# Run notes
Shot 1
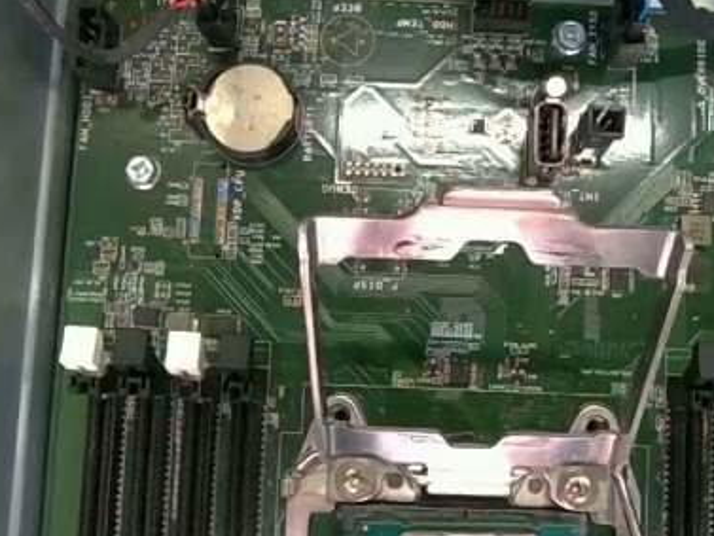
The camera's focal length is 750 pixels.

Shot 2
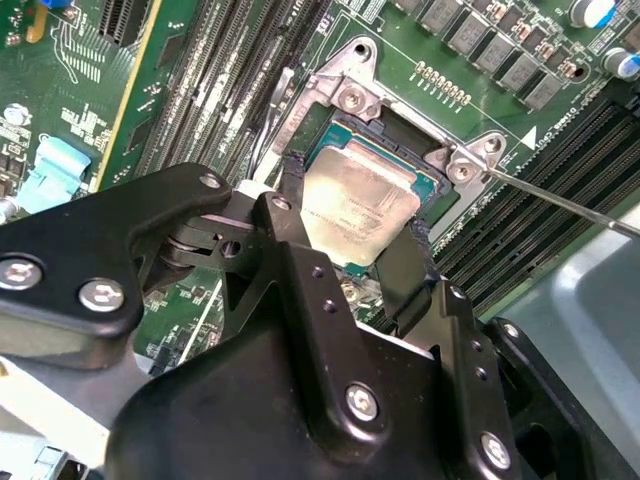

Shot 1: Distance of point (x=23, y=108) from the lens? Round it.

approx. 0.16 m

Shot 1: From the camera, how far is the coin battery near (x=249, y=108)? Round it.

approx. 0.17 m

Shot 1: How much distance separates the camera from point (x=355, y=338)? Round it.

approx. 0.16 m

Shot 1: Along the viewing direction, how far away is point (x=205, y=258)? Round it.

approx. 0.17 m

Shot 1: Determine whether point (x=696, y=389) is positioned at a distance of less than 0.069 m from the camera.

no

